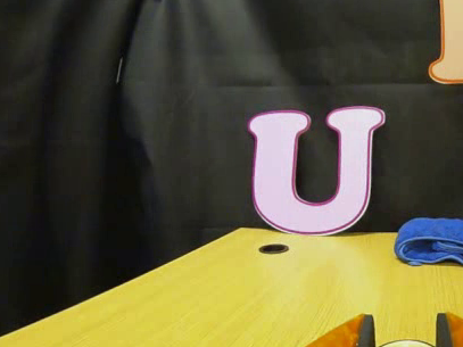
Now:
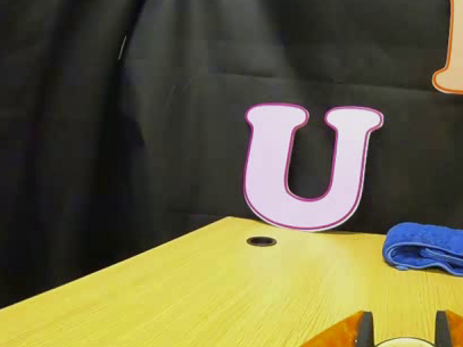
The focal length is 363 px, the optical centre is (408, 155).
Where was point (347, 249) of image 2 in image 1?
[359, 250]
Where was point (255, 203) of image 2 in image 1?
[265, 211]
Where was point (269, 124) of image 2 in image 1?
[271, 132]
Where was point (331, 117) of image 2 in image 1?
[333, 119]
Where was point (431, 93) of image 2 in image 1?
[430, 86]
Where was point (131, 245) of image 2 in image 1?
[148, 262]
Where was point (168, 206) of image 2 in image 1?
[181, 221]
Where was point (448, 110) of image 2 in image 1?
[449, 101]
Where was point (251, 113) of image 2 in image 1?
[254, 123]
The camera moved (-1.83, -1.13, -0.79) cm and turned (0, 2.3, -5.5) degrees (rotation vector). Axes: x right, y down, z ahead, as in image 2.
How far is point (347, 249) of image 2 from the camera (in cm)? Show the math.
In image 1: (359, 250)
Lens distortion: too large to triangulate
Depth ≈ 63.0 cm
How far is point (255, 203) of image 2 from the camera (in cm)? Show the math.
In image 1: (265, 211)
Lens distortion: too large to triangulate
Depth ≈ 74.8 cm
